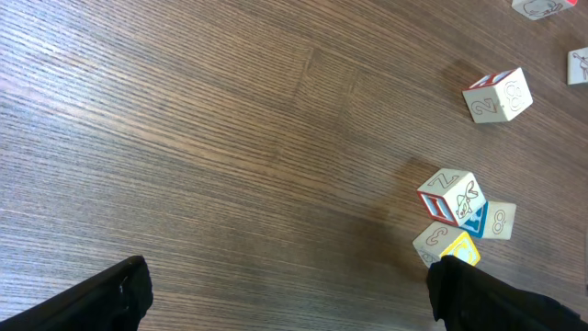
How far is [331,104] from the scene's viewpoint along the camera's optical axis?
210 mm

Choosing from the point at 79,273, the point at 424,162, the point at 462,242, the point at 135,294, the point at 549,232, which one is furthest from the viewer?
the point at 549,232

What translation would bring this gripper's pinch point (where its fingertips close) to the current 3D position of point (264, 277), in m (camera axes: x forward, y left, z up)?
(0.110, 0.021, -0.043)

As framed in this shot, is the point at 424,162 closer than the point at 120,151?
No

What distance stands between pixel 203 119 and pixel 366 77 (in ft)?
0.387

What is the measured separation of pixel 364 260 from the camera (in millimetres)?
228

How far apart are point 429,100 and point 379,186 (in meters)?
0.079

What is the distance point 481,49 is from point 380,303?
0.225 meters

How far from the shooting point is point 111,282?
76 mm

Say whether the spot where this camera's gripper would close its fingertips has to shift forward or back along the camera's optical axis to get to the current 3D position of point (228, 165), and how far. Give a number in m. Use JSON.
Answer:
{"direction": "forward", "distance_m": 0.097}

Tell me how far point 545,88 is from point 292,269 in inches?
11.02

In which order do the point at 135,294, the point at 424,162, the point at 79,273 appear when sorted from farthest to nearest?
the point at 424,162
the point at 79,273
the point at 135,294

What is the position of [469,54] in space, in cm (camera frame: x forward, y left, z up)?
(24.2, -14.2, 9.2)

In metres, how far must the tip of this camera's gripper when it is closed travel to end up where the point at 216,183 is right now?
0.110

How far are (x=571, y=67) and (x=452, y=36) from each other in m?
0.134

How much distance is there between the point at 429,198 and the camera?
0.738 feet

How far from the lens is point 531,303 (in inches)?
2.52

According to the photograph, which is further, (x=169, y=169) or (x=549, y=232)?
(x=549, y=232)

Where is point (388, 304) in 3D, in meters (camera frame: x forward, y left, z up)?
(0.239, -0.075, -0.111)

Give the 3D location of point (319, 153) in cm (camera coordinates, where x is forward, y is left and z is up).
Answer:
(21.0, -1.7, 0.9)

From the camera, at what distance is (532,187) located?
278 millimetres

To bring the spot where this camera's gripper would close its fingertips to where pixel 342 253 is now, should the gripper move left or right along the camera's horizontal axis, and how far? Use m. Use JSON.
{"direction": "right", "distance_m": 0.036}

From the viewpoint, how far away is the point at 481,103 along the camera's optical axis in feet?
0.759

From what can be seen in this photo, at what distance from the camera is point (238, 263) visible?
0.199 metres

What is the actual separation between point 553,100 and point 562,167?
0.067 metres

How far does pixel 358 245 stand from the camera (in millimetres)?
226

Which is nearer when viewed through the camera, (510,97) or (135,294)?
(135,294)
